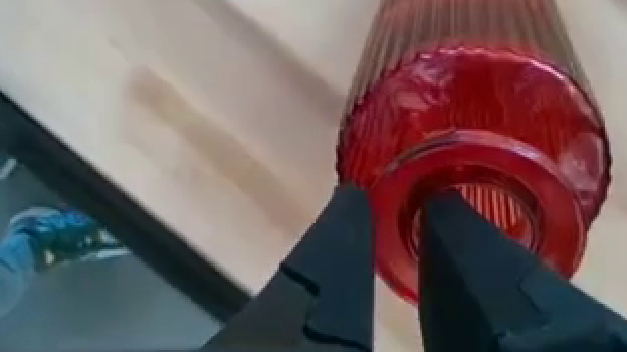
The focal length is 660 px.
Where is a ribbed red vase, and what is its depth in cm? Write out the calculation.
Location: (469, 119)
Edges: (339, 169), (580, 70)
Apparent size = √((580 − 339)² + (169 − 70)²) = 261 px
Real size ≈ 4.8 cm
Depth = focal length × real size ÷ apparent size = 660 × 4.8 ÷ 261 = 12.1 cm
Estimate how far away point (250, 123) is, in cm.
26.1
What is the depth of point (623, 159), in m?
0.242
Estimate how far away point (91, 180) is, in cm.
27.9
